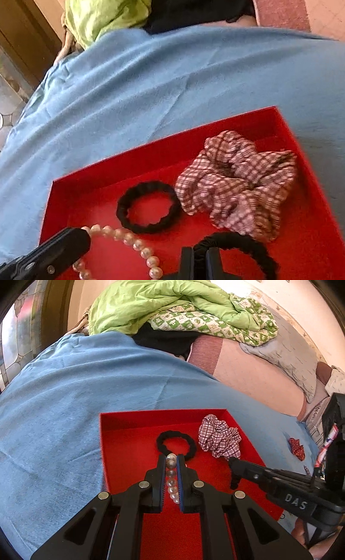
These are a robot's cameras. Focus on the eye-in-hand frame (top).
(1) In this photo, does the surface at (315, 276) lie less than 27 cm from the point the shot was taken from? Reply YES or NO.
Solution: YES
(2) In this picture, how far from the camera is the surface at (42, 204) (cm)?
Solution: It's 28.1 cm away.
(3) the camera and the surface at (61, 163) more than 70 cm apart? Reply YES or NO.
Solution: NO
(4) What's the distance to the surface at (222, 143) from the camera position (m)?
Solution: Close to 0.191 m.
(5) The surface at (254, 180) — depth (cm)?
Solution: Depth: 16.2 cm.
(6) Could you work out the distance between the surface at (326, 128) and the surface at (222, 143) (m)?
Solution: My estimate is 0.109 m.
